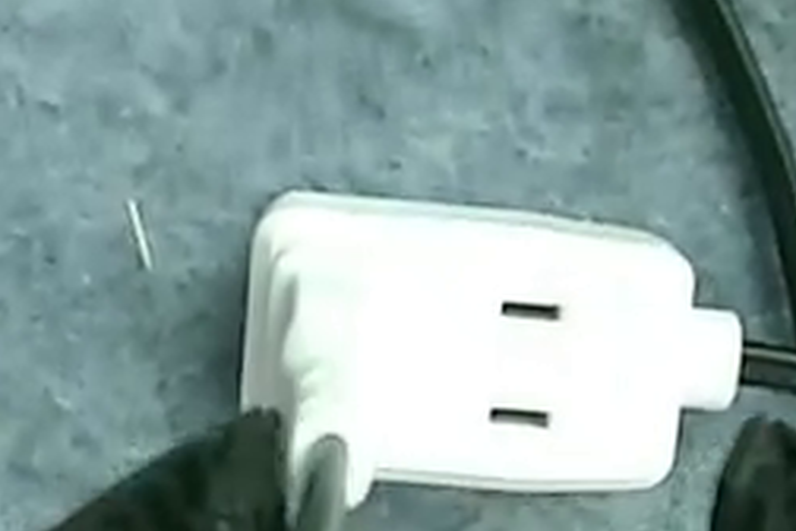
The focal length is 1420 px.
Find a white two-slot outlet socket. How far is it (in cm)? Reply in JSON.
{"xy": [478, 349], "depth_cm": 15.6}
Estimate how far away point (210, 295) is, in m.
0.173
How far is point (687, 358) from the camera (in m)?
0.162
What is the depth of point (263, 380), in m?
0.158
